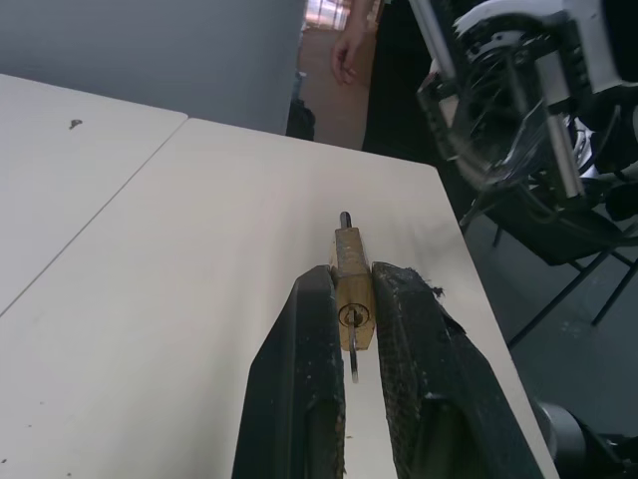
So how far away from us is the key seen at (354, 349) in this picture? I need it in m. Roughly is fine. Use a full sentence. The depth of the key seen at (354, 349) is 0.10 meters.
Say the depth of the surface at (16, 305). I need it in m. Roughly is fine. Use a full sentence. The range from the camera to the surface at (16, 305) is 0.26 meters.
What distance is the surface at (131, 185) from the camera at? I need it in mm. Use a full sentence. The surface at (131, 185) has a depth from the camera of 399 millimeters.
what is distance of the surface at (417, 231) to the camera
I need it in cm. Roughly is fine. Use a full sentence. The estimated depth of the surface at (417, 231) from the camera is 43 centimeters.
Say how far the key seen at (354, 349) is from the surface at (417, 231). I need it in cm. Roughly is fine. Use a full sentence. The surface at (417, 231) lies at a distance from the key seen at (354, 349) of about 34 centimeters.
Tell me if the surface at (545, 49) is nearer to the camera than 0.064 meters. no
